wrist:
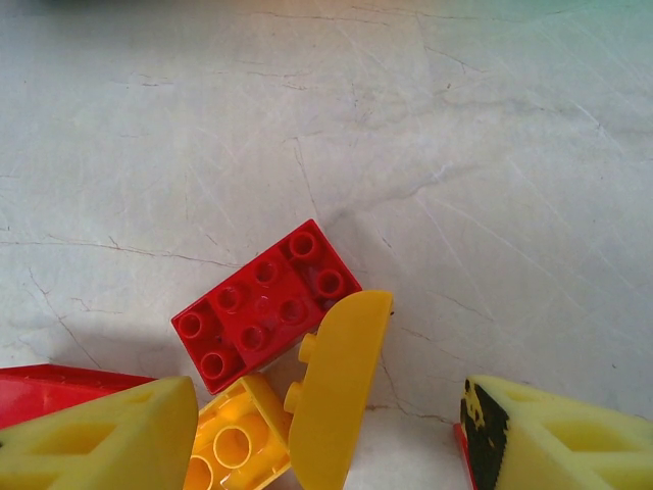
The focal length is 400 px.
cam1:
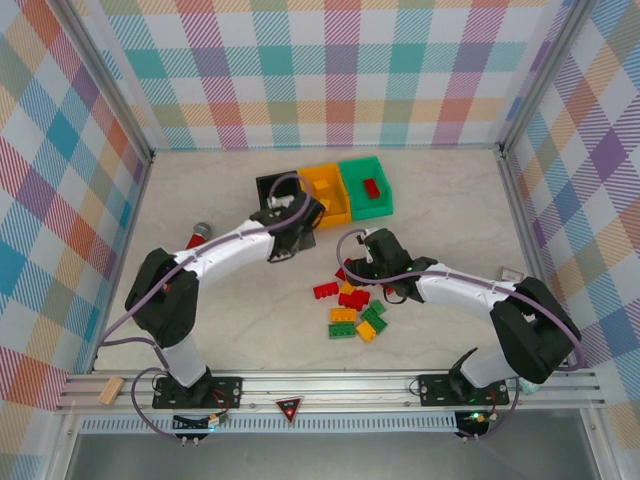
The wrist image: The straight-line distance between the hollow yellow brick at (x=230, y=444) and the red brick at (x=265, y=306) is 46 mm.
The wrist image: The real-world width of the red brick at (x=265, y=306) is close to 32 mm.
